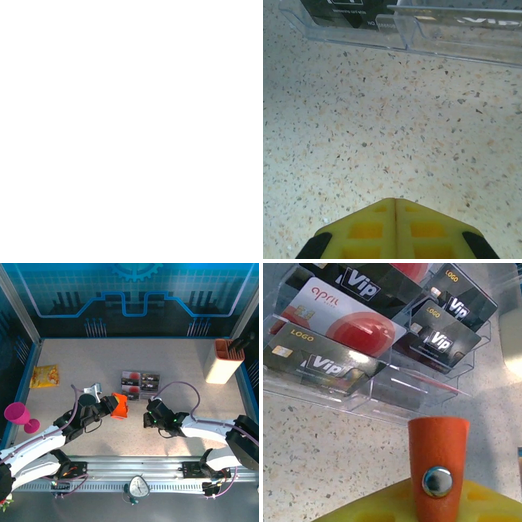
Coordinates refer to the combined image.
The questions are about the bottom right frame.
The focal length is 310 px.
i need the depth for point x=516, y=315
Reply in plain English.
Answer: 22.3 inches from the camera.
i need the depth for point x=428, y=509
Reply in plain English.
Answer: 2.5 inches from the camera.
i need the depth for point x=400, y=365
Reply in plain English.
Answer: 11.1 inches from the camera.
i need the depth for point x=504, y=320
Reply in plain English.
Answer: 23.0 inches from the camera.
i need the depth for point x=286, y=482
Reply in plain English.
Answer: 9.3 inches from the camera.
